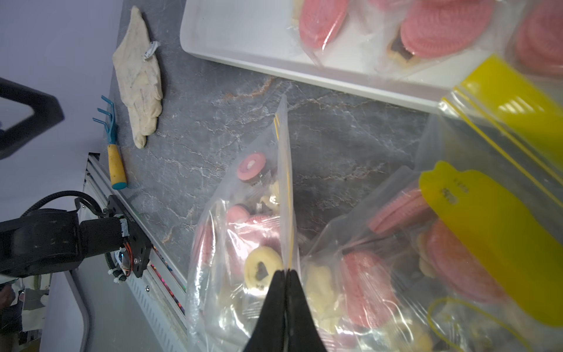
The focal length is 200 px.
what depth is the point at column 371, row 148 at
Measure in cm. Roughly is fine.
16cm

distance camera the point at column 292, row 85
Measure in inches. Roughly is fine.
8in

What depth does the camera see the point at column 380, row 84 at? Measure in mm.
152mm

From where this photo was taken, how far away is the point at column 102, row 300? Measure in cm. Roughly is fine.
47cm

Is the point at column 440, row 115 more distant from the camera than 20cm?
No

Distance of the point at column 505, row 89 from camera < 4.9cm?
No

